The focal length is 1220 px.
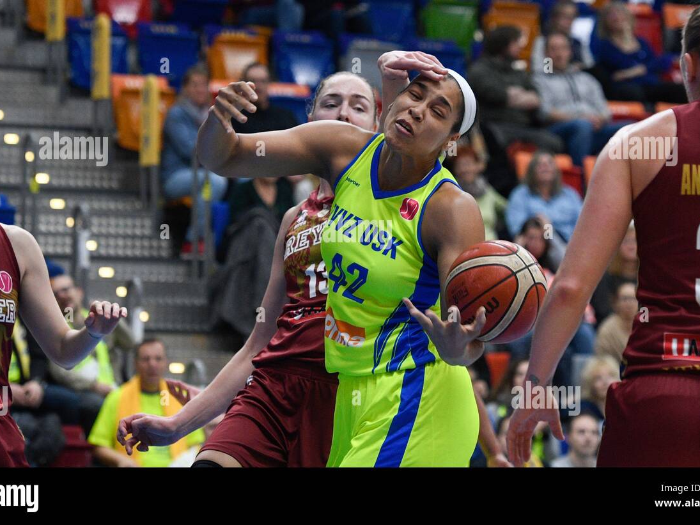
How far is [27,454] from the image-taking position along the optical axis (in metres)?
7.36

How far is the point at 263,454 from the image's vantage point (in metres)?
4.25

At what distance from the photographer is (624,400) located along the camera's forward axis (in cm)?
328

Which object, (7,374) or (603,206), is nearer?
(603,206)

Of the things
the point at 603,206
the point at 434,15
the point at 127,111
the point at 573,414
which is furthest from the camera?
the point at 434,15

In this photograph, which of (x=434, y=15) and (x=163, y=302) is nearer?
(x=163, y=302)

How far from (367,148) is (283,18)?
864 centimetres

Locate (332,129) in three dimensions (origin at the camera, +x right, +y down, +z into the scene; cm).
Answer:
(-6, -46, 425)

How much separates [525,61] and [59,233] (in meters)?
6.01

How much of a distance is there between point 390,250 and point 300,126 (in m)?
0.58

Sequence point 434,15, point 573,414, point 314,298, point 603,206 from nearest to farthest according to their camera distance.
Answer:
point 603,206, point 314,298, point 573,414, point 434,15

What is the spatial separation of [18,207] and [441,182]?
258 inches

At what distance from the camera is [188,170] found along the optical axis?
10.1 meters

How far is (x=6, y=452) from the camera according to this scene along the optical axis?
14.9 feet

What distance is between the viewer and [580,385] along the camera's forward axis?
909cm

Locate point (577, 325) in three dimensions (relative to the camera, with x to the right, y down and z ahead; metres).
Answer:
(0.64, 0.18, 3.42)

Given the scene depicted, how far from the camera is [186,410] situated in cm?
453

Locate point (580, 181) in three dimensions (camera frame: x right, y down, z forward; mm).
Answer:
(2140, -753, 11292)

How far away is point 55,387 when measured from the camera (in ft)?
26.3

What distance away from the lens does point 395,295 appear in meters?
4.00

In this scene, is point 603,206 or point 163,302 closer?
point 603,206

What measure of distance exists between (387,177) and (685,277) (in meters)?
1.18

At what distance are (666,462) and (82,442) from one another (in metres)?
5.20
